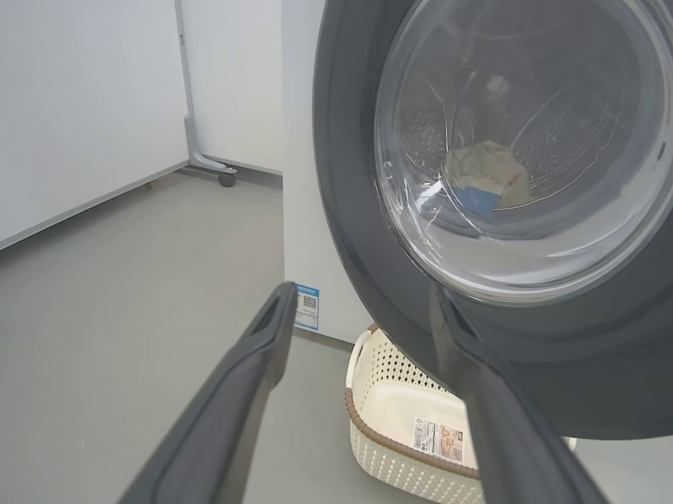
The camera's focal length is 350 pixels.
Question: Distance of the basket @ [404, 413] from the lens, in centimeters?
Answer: around 56.1 cm

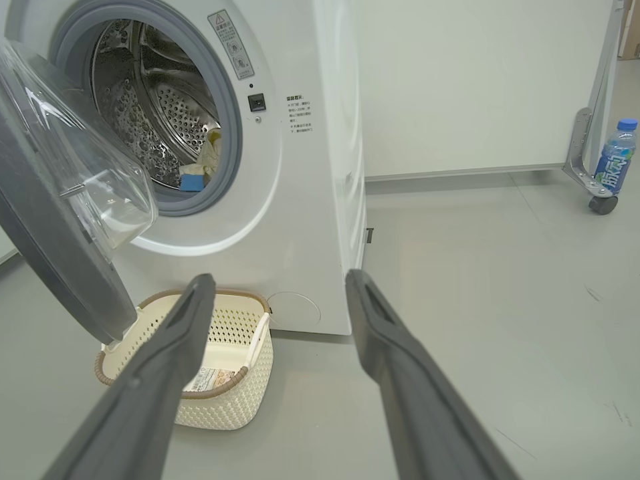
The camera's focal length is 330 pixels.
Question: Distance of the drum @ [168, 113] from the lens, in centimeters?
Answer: around 73.7 cm

